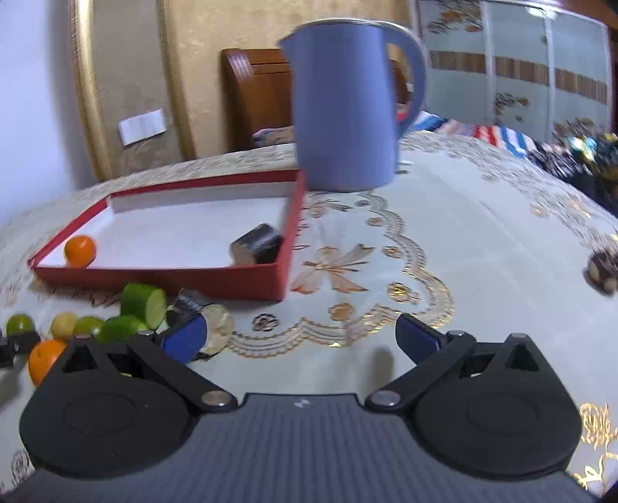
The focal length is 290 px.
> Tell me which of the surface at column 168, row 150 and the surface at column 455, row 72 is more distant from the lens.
The more distant is the surface at column 455, row 72.
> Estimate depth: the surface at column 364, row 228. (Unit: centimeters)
28.4 cm or so.
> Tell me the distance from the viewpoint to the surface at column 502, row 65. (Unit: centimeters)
Maybe 210.1 cm.
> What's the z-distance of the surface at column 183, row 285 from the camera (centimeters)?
I'd estimate 20.7 cm.
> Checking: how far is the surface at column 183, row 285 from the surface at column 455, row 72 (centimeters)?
361.0 cm or so.
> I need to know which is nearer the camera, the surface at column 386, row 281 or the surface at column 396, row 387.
The nearer one is the surface at column 396, row 387.
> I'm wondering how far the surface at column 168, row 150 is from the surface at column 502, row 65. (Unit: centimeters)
I'd say 334.6 cm.
